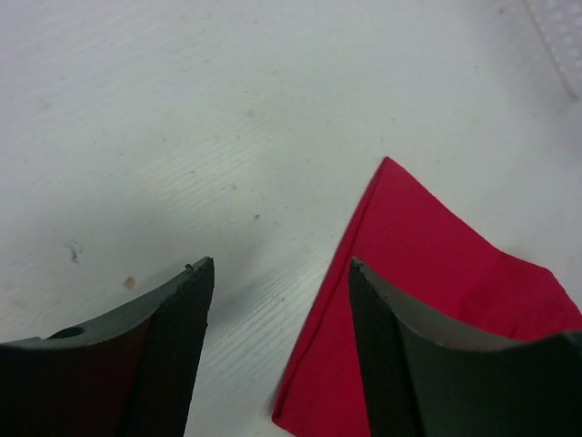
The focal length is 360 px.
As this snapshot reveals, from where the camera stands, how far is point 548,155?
0.925 feet

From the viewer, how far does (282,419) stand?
0.634 feet

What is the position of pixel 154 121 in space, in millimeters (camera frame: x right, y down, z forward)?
(-69, -48, 170)

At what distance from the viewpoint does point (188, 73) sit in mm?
176

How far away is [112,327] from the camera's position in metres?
0.078

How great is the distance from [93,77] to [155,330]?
0.132 m

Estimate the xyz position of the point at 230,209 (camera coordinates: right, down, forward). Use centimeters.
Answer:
(-3.4, -0.6, 18.4)

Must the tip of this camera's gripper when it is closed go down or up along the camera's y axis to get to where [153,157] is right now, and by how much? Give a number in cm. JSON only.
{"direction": "up", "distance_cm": 5.5}

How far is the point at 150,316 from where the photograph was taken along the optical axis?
85 millimetres

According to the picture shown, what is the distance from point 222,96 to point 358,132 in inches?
3.26

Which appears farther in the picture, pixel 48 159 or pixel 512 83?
pixel 512 83

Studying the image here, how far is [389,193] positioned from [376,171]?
16mm

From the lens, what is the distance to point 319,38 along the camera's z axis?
0.204 m

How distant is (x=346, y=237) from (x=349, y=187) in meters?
0.030

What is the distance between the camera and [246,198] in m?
0.188

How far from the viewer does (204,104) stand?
17.9 cm

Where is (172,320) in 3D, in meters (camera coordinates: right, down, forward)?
(-0.034, 0.027, 0.097)

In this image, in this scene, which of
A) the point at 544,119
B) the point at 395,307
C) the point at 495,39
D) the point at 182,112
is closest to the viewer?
the point at 395,307

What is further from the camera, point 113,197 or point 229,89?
point 229,89

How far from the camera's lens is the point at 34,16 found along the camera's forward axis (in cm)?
15.1

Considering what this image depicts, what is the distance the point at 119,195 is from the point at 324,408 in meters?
0.160

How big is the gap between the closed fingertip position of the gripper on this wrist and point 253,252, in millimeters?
44

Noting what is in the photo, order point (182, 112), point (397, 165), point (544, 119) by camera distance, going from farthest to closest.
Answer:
point (544, 119), point (397, 165), point (182, 112)

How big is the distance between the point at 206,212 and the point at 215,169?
0.073 feet

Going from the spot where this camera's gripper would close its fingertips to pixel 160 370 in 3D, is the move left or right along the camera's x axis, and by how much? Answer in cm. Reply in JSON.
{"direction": "left", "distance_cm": 2.6}

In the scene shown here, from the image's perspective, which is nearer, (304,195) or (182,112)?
(182,112)

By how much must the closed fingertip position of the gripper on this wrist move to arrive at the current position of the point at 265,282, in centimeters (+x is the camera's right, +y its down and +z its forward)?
(-0.9, 0.9, 4.3)
